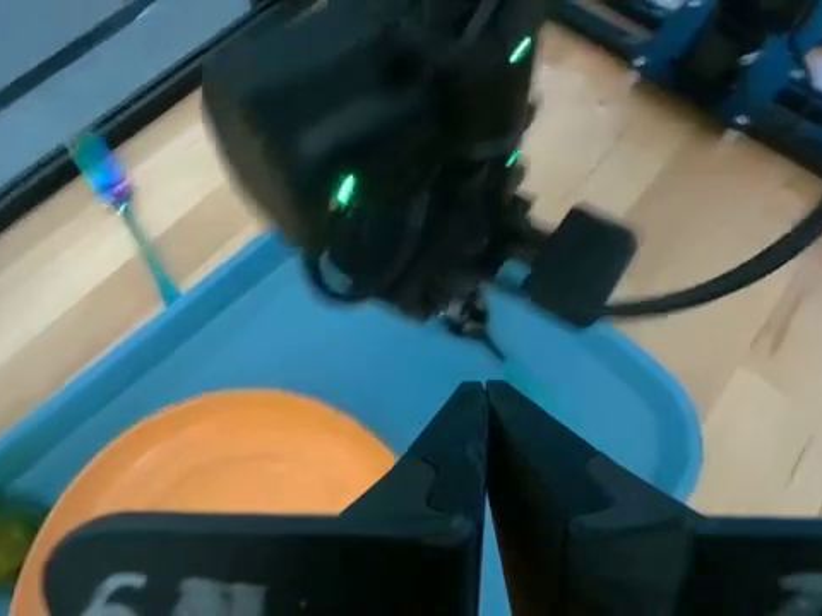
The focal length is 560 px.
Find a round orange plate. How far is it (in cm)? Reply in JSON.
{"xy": [218, 462], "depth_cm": 37.0}
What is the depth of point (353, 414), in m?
0.401
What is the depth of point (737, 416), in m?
0.414
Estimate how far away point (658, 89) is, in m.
0.545
